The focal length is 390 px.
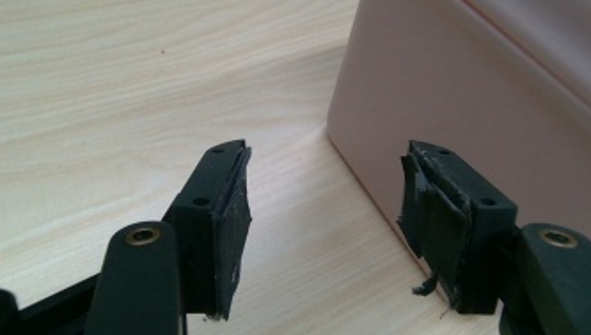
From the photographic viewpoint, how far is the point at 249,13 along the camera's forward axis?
1.029ft

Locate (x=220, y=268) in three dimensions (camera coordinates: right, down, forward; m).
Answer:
(-0.015, 0.020, 0.078)

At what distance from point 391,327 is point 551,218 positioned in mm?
92

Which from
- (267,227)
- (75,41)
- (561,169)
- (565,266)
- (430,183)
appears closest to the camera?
(565,266)

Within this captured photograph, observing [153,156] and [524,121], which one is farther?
[153,156]

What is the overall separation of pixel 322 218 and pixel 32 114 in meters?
0.184

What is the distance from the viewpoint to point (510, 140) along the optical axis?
0.137 metres

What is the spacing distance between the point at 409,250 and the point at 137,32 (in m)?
0.242

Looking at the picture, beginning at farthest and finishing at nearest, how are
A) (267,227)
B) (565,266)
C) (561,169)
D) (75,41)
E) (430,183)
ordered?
(75,41) > (267,227) > (561,169) > (430,183) > (565,266)

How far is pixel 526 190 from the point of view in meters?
0.139

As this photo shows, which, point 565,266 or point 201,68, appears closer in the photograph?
point 565,266

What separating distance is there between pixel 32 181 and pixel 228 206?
17.8cm

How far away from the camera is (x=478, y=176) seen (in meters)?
0.086

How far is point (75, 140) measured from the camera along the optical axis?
0.223 meters

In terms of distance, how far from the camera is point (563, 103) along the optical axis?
11.5 centimetres

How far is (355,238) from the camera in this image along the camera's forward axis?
0.214 meters

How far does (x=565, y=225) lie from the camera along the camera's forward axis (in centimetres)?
13.2

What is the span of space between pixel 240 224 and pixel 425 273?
148 mm

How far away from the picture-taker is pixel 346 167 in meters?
0.241

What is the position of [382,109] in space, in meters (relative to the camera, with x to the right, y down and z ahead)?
(0.043, -0.029, 0.191)

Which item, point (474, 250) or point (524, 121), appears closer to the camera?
point (474, 250)

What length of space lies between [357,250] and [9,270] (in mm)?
170

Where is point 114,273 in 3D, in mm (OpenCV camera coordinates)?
(-29, 17, 61)
